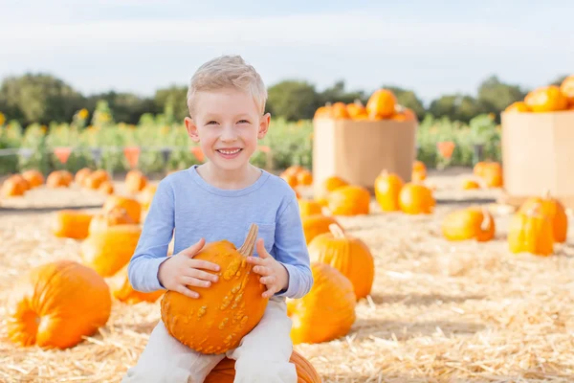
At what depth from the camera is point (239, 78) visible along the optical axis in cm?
211

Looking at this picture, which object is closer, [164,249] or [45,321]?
[164,249]

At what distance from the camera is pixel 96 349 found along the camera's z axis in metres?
3.43

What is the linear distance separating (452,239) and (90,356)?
14.5ft

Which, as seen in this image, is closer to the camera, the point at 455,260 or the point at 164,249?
the point at 164,249

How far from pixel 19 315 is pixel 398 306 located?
2420mm

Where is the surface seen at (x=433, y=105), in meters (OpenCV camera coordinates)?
(9.01, -5.25, 37.91)

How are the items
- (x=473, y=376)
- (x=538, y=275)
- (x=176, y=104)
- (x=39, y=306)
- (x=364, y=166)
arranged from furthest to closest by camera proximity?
1. (x=176, y=104)
2. (x=364, y=166)
3. (x=538, y=275)
4. (x=39, y=306)
5. (x=473, y=376)

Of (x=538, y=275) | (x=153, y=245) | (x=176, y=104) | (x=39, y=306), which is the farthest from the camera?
(x=176, y=104)

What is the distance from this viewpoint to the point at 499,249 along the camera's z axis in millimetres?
6168

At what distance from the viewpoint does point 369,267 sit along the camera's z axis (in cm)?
442

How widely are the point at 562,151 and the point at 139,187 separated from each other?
7.62 meters

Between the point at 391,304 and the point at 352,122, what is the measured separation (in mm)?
6249

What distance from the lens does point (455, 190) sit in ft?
41.0

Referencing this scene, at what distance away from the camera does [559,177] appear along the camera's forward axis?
348 inches

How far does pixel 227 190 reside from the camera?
226 cm

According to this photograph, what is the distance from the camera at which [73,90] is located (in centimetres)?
3472

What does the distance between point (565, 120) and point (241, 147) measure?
7710 mm

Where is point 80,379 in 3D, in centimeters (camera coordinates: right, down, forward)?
(-101, 92, 304)

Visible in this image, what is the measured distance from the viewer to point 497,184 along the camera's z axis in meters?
12.6

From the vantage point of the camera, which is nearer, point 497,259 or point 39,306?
point 39,306

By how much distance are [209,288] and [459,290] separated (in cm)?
313

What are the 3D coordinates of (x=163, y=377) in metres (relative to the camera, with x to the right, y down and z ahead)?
(-0.40, 0.61, 2.01)
